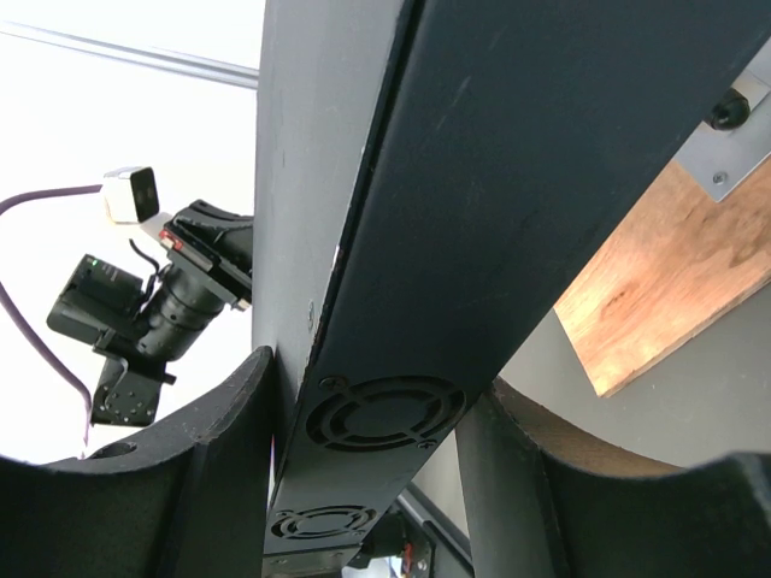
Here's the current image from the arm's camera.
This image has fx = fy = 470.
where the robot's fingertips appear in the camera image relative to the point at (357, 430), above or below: Above.
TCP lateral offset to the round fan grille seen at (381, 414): 0.3 centimetres to the right.
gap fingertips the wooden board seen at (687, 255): 29.7 centimetres.
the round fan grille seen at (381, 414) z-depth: 10.8 centimetres.
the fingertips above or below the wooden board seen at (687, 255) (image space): Below.
